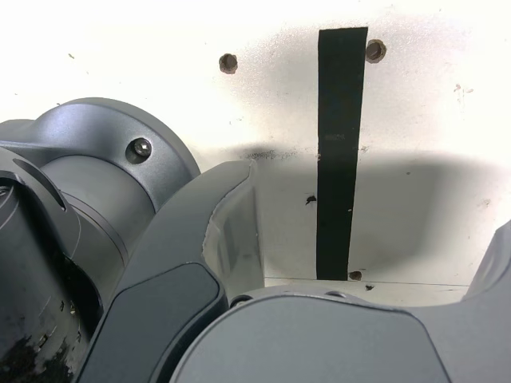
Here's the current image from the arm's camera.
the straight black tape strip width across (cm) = 2.0
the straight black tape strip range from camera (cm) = 15.9
